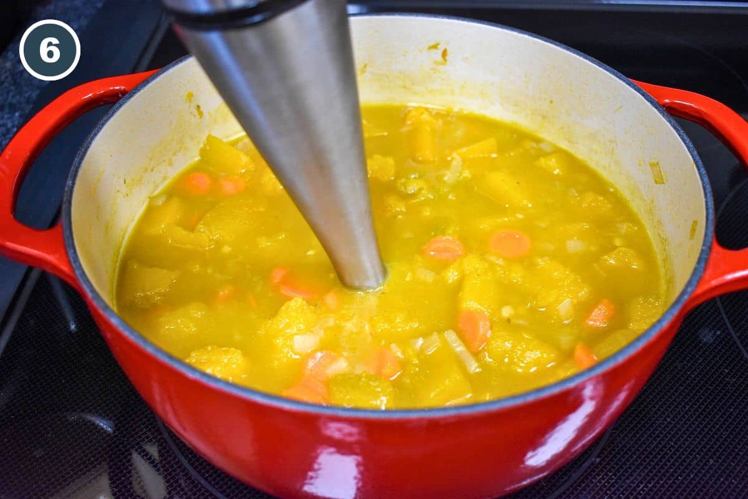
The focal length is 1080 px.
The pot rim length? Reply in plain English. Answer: I'd guess 23.4 cm.
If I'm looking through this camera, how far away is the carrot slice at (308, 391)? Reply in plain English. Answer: 48.5 cm.
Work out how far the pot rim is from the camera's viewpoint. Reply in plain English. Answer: I'd say 38.3 cm.
